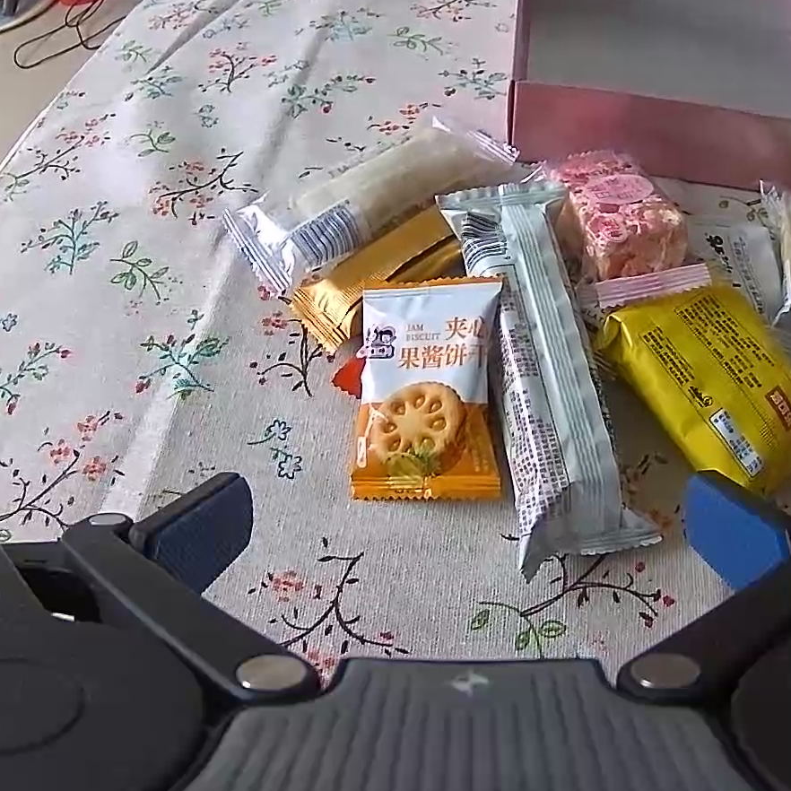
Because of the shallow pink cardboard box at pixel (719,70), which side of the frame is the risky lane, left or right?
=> right
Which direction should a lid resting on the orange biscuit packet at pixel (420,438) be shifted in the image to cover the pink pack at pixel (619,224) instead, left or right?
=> right
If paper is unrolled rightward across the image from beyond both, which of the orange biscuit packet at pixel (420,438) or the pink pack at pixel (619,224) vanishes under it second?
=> the pink pack
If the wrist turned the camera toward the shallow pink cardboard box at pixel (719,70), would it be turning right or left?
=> right
